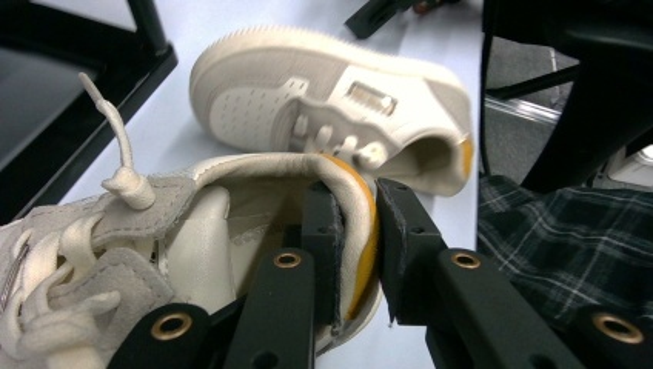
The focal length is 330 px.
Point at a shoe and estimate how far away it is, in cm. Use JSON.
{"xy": [296, 93], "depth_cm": 16.3}
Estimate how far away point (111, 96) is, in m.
0.209
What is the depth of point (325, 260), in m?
0.075
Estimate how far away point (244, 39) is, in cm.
16.3
